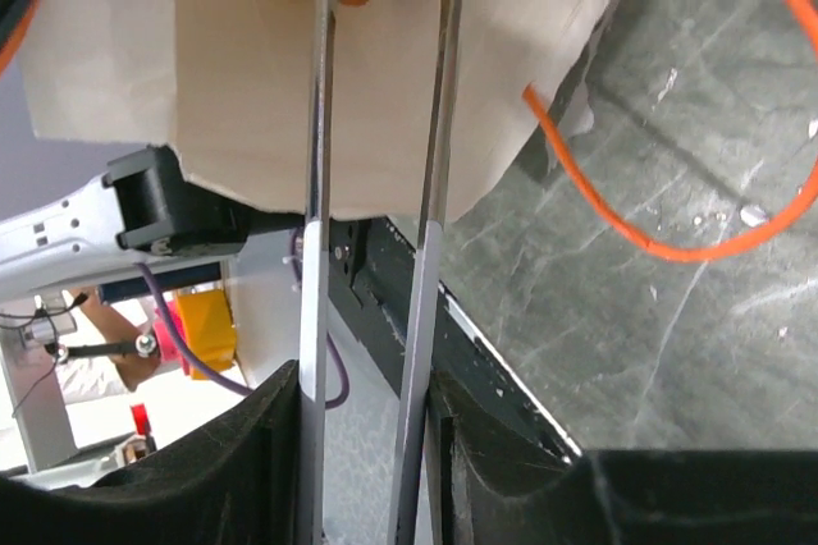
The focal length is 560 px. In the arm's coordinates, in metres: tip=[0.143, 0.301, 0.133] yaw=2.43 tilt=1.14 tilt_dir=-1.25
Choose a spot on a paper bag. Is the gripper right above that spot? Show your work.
Paper bag: pixel (118, 88)
Where the gripper would land: (673, 294)
Offset right in the image ≈ -0.118 m
Offset up in the image ≈ 0.071 m
Image right, in the arm's axes = (cos(yaw), sin(yaw)) = (cos(2.43), sin(2.43)) = (-0.757, 0.653)
Image up, in the arm's axes = (-sin(yaw), cos(yaw)) = (-0.653, -0.757)
Move = offset right * image right + offset up * image up = -0.118 * (-0.757, 0.653) + 0.071 * (-0.653, -0.757) = (0.043, -0.131) m
Target = tip + move = (0.143, 0.301) + (0.043, -0.131) = (0.186, 0.170) m
Distance to move = sqrt(0.043^2 + (-0.131)^2) = 0.138 m
Lined up (within 0.02 m)? 0.138 >= 0.02, so no
